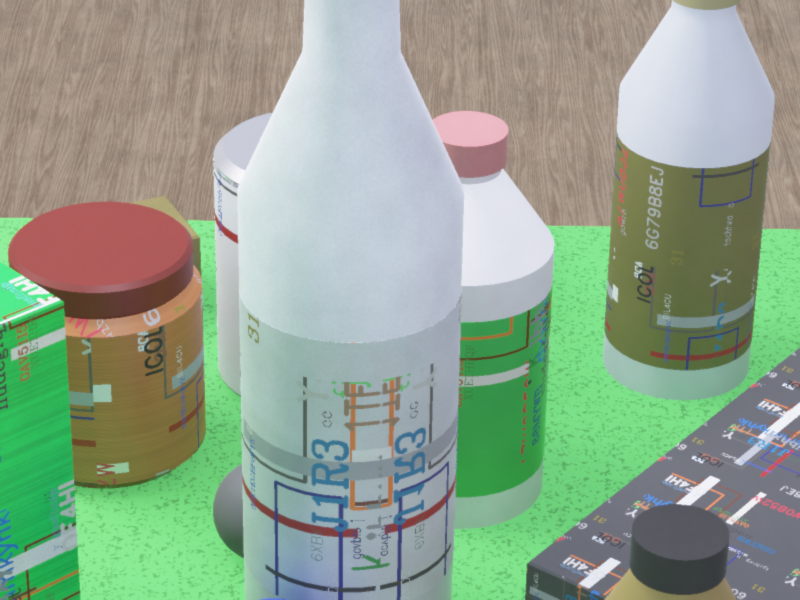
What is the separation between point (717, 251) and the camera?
3.552 feet

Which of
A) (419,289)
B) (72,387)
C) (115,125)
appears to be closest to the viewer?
(419,289)

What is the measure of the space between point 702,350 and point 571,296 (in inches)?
4.04

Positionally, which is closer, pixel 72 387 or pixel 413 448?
pixel 413 448

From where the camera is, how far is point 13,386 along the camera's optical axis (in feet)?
2.815

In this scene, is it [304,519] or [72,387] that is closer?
[304,519]

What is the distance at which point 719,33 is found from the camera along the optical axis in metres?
1.051

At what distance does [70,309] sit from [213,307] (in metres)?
0.175

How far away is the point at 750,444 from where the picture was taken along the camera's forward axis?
984mm

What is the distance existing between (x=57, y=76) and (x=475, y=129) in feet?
7.558

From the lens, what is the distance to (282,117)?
85.4 centimetres

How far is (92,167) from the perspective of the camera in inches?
118.99

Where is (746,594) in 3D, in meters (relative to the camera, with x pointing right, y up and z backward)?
(0.119, -0.101, -0.903)

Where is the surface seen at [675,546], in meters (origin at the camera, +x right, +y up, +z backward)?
(0.084, -0.075, -0.799)

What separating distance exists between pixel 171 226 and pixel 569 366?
19.8 centimetres

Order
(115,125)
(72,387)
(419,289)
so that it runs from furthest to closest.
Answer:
(115,125)
(72,387)
(419,289)

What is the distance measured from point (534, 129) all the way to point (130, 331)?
2138 millimetres

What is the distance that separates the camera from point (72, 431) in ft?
3.393

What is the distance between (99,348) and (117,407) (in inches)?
1.10

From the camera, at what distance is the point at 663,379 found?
1.114 m

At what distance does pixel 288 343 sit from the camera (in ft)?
2.856

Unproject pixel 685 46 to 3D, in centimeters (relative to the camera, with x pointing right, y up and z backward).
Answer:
(11.4, 10.2, -105.2)

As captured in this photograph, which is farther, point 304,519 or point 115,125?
point 115,125
